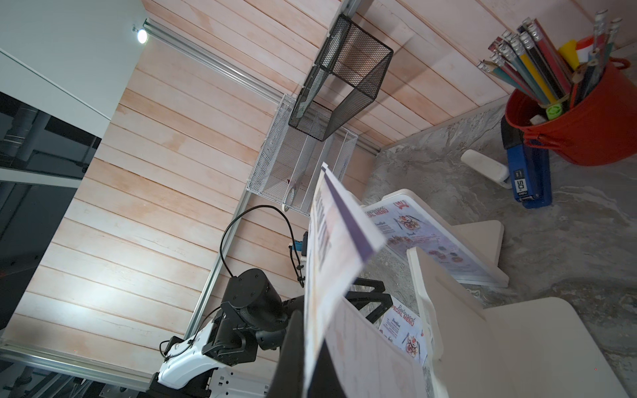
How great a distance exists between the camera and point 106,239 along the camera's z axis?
2.428 ft

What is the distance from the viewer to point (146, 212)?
30.40 inches

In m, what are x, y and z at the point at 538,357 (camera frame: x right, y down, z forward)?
(0.302, 0.195, 0.288)

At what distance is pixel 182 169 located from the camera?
803mm

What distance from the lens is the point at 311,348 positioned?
6.9 cm

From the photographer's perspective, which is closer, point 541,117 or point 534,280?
point 541,117

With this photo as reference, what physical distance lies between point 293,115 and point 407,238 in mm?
475

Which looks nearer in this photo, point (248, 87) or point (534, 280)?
point (534, 280)

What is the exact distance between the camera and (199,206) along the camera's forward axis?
2.667 feet

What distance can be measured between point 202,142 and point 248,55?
1.069 ft

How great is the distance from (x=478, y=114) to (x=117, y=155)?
3.506 feet

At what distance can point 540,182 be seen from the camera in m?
0.346

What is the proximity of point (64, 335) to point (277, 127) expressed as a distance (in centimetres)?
92.2

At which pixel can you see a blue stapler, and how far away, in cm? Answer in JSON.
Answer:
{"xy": [529, 179], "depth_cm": 34.0}

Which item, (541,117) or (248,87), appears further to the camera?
(248,87)

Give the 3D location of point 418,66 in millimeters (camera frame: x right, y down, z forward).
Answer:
(269, -288, 529)

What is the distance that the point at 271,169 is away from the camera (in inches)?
30.34

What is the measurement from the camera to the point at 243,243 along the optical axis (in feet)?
2.774
